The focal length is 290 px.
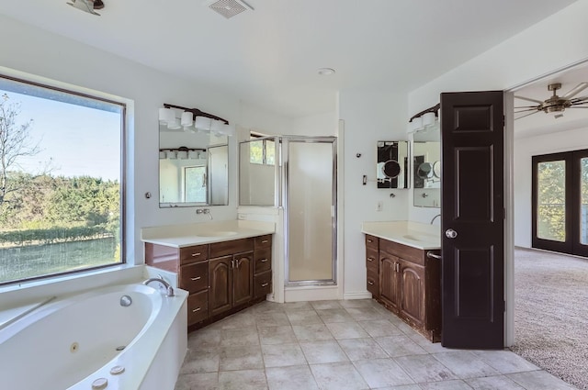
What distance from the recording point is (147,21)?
6.84 feet

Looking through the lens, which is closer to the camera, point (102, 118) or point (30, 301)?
point (30, 301)

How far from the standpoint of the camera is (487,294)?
2383 mm

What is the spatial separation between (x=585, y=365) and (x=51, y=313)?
3.78m

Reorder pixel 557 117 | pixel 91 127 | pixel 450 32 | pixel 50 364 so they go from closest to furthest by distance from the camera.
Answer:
pixel 50 364
pixel 450 32
pixel 91 127
pixel 557 117

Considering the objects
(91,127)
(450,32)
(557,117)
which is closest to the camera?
(450,32)

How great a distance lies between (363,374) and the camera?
2062 millimetres

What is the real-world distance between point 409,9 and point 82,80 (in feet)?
8.46

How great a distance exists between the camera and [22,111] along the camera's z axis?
87.7 inches

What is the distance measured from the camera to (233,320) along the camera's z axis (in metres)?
2.96

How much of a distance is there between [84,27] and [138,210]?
1538 mm

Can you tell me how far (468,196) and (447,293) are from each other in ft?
2.66

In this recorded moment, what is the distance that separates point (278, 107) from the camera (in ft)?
13.8

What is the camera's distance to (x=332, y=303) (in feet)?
11.3

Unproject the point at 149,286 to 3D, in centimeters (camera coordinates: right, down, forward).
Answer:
(-124, 79, 253)

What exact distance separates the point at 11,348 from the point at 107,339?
0.67 metres

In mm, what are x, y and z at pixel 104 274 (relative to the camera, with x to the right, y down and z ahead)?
(-1632, 688, 2535)

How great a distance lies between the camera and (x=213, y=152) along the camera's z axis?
3533 millimetres

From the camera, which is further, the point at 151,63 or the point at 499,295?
the point at 151,63

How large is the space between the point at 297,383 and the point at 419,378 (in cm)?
84

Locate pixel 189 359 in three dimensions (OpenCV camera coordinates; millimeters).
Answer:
(-791, 1248, 2236)

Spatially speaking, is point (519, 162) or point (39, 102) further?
point (519, 162)

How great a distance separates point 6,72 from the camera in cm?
211
